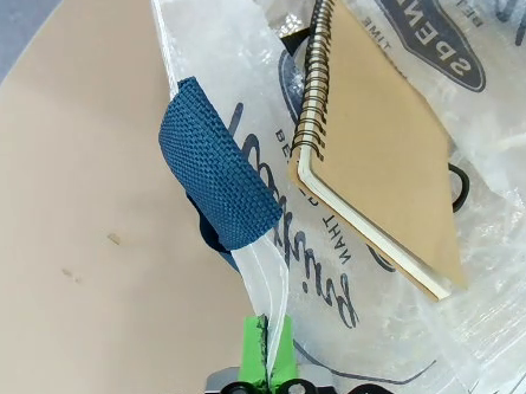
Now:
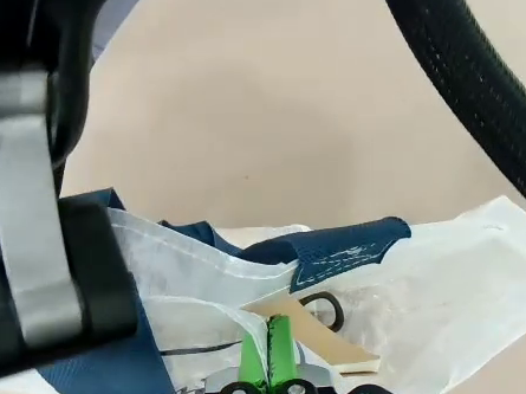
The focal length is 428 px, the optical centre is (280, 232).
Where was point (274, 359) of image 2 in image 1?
moved
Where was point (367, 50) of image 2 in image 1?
out of view
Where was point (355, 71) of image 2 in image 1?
out of view
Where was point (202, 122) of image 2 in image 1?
out of view
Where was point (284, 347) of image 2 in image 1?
moved
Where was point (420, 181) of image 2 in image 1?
hidden
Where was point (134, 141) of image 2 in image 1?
out of view
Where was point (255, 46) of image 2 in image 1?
out of view
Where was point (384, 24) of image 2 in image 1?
out of view
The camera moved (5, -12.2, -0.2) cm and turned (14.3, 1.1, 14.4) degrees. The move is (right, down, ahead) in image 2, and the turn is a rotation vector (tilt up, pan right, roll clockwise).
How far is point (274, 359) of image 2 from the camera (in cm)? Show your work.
Same point in image 1: it moved, so can't triangulate
Estimated depth ≈ 12.6 cm
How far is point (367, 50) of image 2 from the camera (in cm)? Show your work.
Same point in image 1: out of view, so can't triangulate
Estimated depth ≈ 44.3 cm
